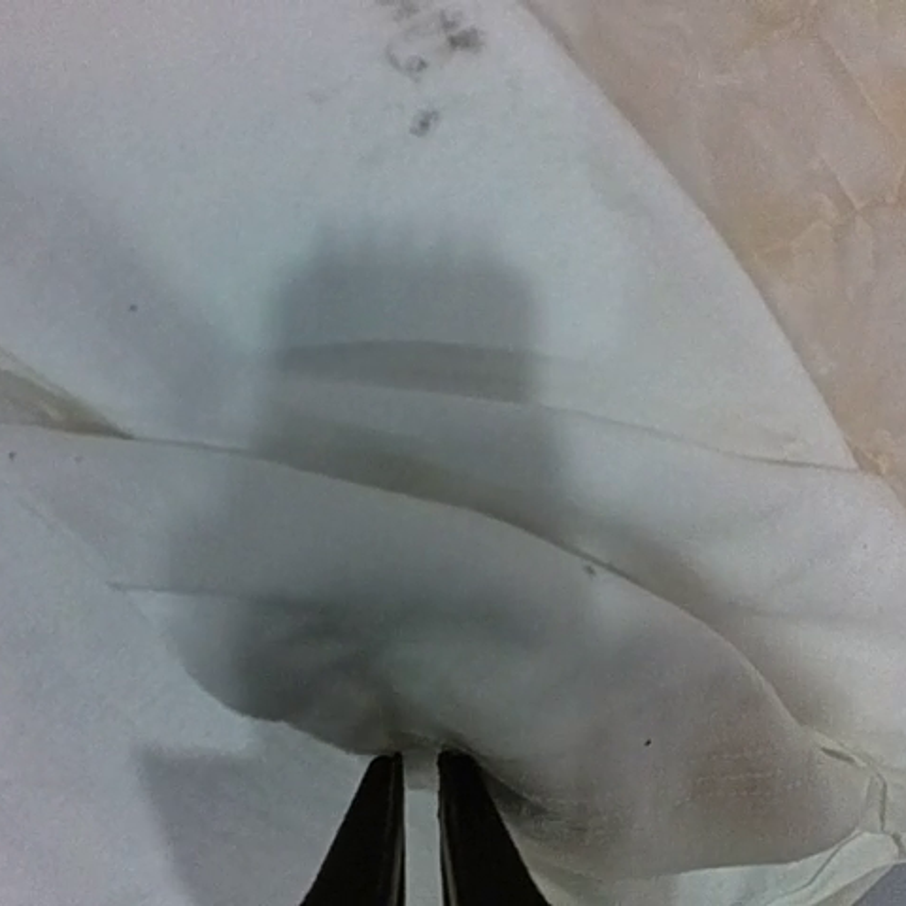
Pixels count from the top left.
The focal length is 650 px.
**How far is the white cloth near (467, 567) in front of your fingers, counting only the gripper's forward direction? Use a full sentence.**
In the pointing direction, the distance still to close between the jaws and the white cloth near (467, 567) is 1.3 centimeters.

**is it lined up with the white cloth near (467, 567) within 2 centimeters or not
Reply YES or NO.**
NO.

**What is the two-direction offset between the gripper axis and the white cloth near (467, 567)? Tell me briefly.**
Move the gripper 0.7 centimeters right and 3.4 centimeters up.

